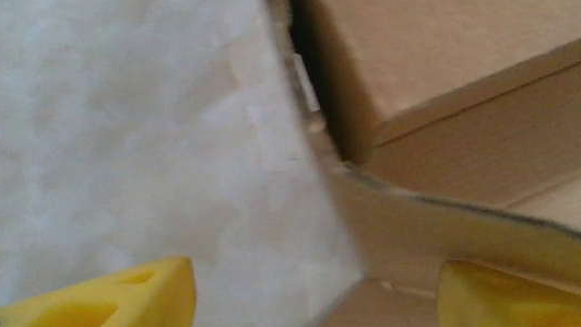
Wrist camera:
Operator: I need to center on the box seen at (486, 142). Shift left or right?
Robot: right
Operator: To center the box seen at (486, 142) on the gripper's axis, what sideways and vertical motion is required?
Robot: right 7.9 cm, then down 2.3 cm
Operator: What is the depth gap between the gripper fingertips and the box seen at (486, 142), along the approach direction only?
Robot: 10.7 cm
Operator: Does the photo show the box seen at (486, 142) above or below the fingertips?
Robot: above
